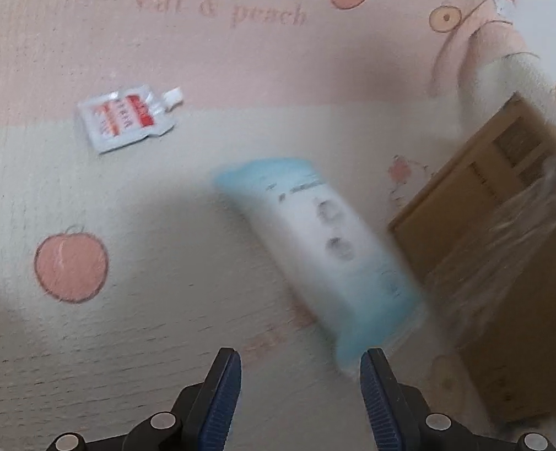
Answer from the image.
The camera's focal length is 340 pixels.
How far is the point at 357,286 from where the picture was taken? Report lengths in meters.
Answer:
~0.234 m
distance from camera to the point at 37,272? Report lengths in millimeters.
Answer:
~192 mm
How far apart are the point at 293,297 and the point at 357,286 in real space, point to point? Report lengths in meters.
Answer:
~0.052 m
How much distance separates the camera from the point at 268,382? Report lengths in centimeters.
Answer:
~21.1 cm
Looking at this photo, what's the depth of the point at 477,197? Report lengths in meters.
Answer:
~0.247 m
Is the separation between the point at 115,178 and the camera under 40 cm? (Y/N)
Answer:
Y
